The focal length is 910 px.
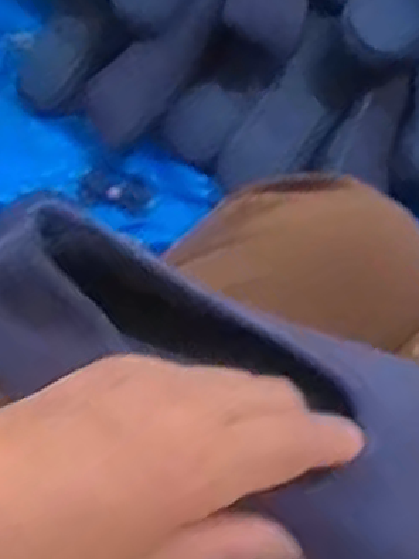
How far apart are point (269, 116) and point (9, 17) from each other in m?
0.317

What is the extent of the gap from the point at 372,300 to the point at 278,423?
6.88 inches

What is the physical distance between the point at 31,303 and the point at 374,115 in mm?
619

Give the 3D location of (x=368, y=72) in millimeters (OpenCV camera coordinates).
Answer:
(157, -201, 900)

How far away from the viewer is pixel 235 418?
0.290 meters

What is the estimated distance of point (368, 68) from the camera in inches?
35.40

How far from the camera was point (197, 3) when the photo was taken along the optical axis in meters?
0.895

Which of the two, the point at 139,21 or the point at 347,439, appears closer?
the point at 347,439

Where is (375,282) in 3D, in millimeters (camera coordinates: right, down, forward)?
(84, 2, 455)

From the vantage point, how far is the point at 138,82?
934mm

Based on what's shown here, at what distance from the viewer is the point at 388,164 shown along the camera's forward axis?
91.3cm

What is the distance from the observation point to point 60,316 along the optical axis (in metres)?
0.357

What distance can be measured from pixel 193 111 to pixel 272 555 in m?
0.678

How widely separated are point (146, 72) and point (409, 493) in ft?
2.259

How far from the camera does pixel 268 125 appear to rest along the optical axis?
36.71 inches

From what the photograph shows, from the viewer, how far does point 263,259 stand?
45.0 centimetres

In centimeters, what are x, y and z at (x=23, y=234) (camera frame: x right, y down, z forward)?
(-7.2, -1.7, 36.0)

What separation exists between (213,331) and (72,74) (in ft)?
2.125

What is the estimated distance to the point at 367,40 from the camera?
35.10 inches
